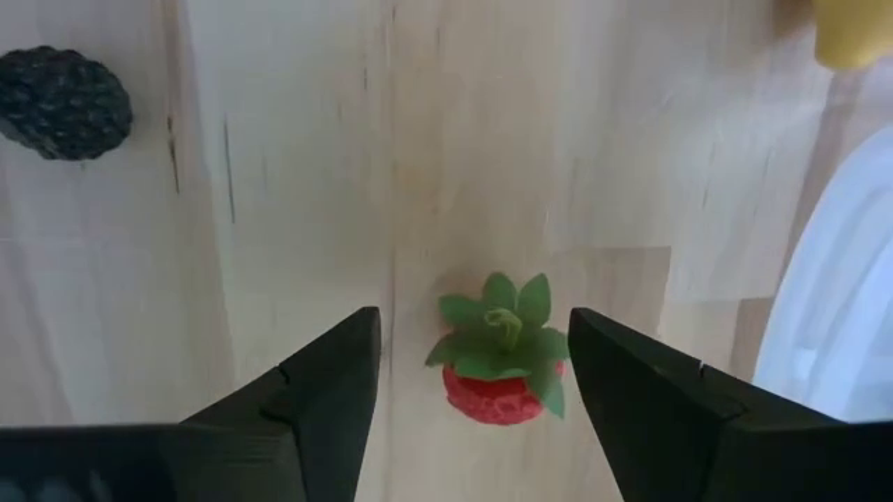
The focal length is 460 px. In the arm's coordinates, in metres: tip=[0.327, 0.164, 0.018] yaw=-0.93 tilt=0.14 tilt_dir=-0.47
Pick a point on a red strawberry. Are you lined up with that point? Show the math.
Red strawberry: at (497, 375)
Going straight down, the gripper lands at: (467, 287)
Error right in the picture ≈ 0.003 m
Error up in the picture ≈ -0.013 m
Picture right, in the arm's axes = (cos(yaw), sin(yaw)) = (cos(-0.93), sin(-0.93)) = (0.598, -0.802)
Picture up, in the arm's axes = (-sin(yaw), cos(yaw)) = (0.802, 0.598)
Move = error right × picture right + error up × picture up = 0.003 × (0.598, -0.802) + (-0.013) × (0.802, 0.598) = (-0.009, -0.010) m
New position = tip + move = (0.327, 0.164) + (-0.009, -0.010) = (0.318, 0.154) m
Length of the move = √((-0.009)² + (-0.010)²) = 0.013 m
Lined up (within 0.02 m)? 0.013 < 0.02, so yes
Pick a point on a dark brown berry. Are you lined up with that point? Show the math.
Dark brown berry: at (63, 102)
Going straight down, the gripper lands at: (467, 287)
Error right in the picture ≈ -0.085 m
Error up in the picture ≈ 0.051 m
Picture right, in the arm's axes = (cos(yaw), sin(yaw)) = (cos(-0.93), sin(-0.93)) = (0.598, -0.802)
Picture up, in the arm's axes = (-sin(yaw), cos(yaw)) = (0.802, 0.598)
Move = error right × picture right + error up × picture up = -0.085 × (0.598, -0.802) + 0.051 × (0.802, 0.598) = (-0.010, 0.099) m
New position = tip + move = (0.327, 0.164) + (-0.010, 0.099) = (0.317, 0.263) m
Length of the move = √((-0.010)² + 0.099²) = 0.100 m
Lined up (within 0.02 m)? 0.100 ≥ 0.02, so no
